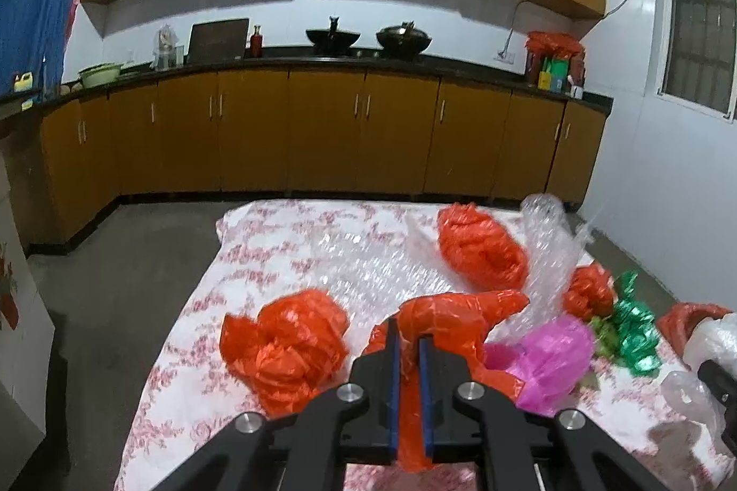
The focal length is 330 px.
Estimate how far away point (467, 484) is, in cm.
17.7
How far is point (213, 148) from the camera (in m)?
1.415
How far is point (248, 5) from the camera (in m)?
1.440
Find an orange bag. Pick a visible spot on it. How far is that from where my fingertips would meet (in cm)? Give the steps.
Where the fingertips would meet: pixel (409, 334), depth ≈ 13.1 cm
Orange bag: pixel (474, 243), depth ≈ 29.7 cm
Ahead = object depth − fingertip depth = 29.7 − 13.1 = 16.6 cm
Right of the fingertips ≈ 5.9 cm
Down from the fingertips ≈ -4.0 cm
Total distance = √(ahead² + right² + down²) = √(16.6² + 5.9² + (-4.0)²) = 18.1 cm
